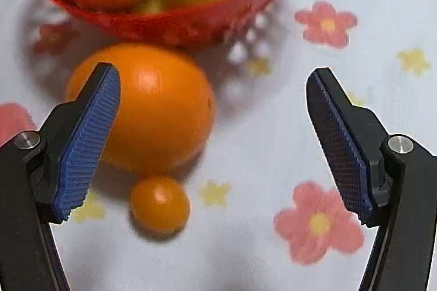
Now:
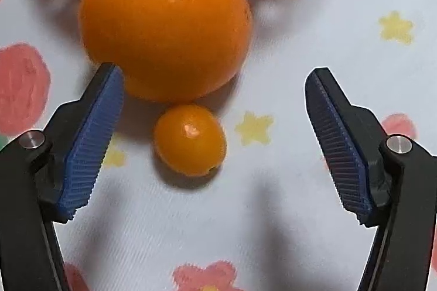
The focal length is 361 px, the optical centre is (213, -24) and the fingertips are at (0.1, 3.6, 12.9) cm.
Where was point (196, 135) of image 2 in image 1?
[164, 202]
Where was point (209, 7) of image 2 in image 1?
[177, 96]
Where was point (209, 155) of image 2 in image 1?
[175, 216]
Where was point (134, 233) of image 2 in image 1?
[112, 275]
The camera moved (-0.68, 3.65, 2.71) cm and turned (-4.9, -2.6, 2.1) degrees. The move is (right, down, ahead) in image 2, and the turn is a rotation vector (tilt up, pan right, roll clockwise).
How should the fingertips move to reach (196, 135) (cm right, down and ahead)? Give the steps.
Same point in image 1: (164, 202)
Lens distortion: too large to triangulate
Estimated depth ≈ 14.7 cm
Right of the camera ≈ -0.7 cm
Down from the camera ≈ 7.0 cm
From the fingertips = (right, down, depth) − fingertips = (-0.7, 7.0, 14.7) − (0.1, 3.6, 12.9) = (-0.8, 3.4, 1.8) cm
Between the fingers? no
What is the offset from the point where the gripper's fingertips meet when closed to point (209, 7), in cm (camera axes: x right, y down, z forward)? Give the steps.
Same point in image 1: (177, 96)
Lens distortion: too large to triangulate
Estimated depth ≈ 15.1 cm
Right of the camera = (x − centre x) × depth / focal length = (209 − 213) × 15.1 / 361 = -0.2 cm
Down from the camera = (y − centre y) × depth / focal length = (7 − (-24)) × 15.1 / 361 = 1.3 cm
From the fingertips = (right, down, depth) − fingertips = (-0.2, 1.3, 15.1) − (0.1, 3.6, 12.9) = (-0.3, -2.3, 2.2) cm
Between the fingers? no
